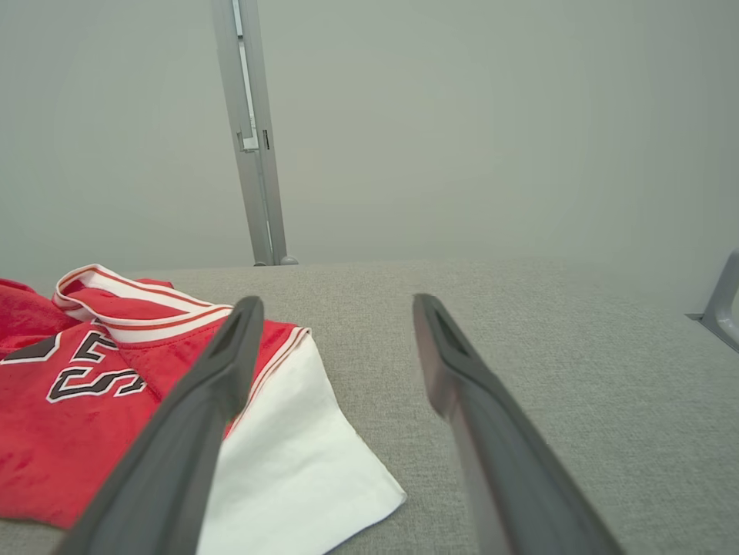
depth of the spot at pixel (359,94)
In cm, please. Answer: Close to 67.3 cm.
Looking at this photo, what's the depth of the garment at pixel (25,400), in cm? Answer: Roughly 23.0 cm.
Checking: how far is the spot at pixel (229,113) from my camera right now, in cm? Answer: It's about 66.3 cm away.
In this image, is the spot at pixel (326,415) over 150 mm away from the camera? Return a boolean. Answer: True
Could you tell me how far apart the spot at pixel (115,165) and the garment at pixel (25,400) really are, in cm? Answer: About 60.5 cm.
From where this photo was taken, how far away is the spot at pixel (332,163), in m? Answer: 0.724 m, roughly.
